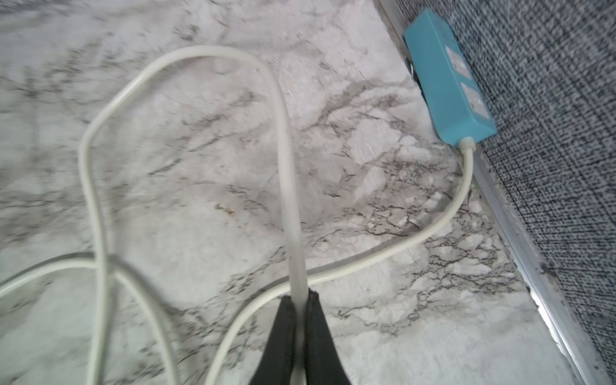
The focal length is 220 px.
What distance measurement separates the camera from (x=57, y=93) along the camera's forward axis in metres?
0.220

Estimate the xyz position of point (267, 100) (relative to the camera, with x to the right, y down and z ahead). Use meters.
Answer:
(-0.036, -0.087, 0.231)

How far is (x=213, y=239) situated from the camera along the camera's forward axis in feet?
0.627

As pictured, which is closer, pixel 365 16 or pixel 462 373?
pixel 462 373

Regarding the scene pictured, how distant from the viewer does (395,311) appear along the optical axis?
18.4 cm

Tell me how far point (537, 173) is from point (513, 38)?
0.130 meters

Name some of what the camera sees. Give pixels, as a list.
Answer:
- cord (284, 149)

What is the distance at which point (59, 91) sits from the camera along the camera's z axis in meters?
0.221

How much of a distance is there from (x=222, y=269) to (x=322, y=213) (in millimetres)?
99

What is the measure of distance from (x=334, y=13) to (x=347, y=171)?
0.641ft

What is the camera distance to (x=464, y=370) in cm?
17.4

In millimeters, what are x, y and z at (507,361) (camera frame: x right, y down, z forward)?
(171, 135, 178)

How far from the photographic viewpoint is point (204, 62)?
239 mm

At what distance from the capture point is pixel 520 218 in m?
0.247

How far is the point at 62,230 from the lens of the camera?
0.611 feet

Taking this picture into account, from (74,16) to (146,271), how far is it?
28.9cm

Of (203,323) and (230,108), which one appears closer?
(203,323)

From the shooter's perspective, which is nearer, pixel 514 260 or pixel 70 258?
pixel 70 258
